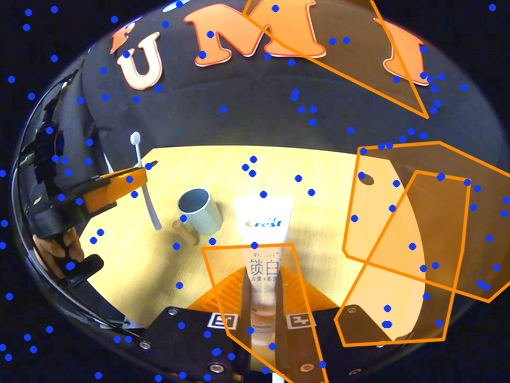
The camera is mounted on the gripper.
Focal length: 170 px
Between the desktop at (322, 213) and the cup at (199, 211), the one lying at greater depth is the desktop.
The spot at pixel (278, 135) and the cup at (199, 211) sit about 35.3 cm from each other.
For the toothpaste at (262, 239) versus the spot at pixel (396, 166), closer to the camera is the toothpaste at (262, 239).
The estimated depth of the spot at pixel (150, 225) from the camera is 39.1 cm.
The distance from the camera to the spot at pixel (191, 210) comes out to 34.8 cm.
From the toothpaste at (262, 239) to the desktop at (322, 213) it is 27.9 cm.
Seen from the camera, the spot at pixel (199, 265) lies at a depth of 30.2 cm.
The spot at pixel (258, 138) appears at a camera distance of 53.2 cm.
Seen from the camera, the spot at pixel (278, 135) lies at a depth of 49.8 cm.
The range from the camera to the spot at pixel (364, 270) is 23.9 cm.
